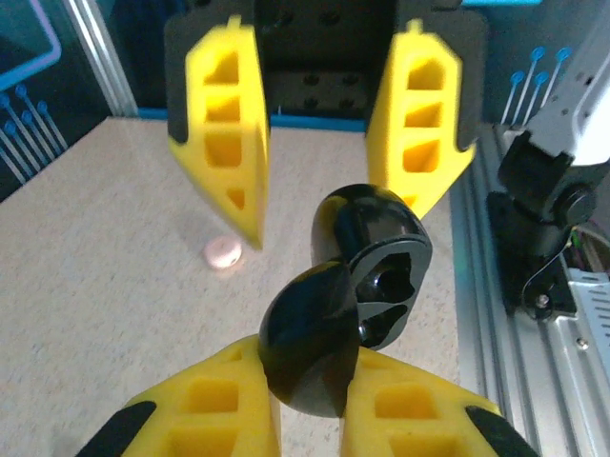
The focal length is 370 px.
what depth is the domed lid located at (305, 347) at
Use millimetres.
64 millimetres
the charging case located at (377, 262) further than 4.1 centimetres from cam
yes
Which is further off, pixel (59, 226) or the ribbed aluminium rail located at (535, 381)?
pixel (59, 226)
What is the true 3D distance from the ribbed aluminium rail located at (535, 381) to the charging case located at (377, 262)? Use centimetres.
35.9 centimetres
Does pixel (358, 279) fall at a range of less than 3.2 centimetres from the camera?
no
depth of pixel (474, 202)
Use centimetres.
53.2 centimetres
